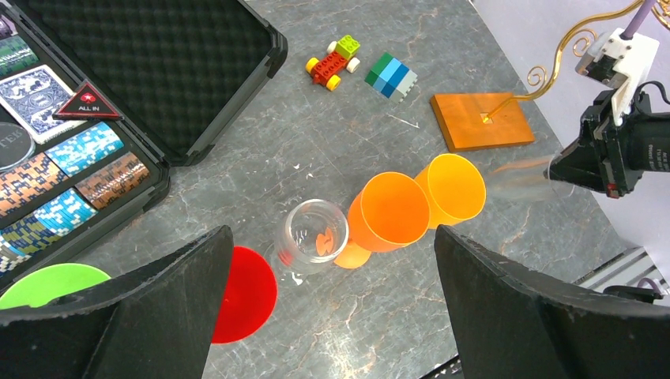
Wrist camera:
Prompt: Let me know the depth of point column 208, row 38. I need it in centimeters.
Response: 41.3

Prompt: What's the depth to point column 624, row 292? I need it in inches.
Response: 18.5

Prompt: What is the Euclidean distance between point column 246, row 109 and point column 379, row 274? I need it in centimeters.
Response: 33.2

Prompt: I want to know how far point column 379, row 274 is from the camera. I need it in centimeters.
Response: 51.0

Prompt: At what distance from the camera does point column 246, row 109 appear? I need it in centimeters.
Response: 54.7

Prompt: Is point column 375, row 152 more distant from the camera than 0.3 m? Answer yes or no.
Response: yes

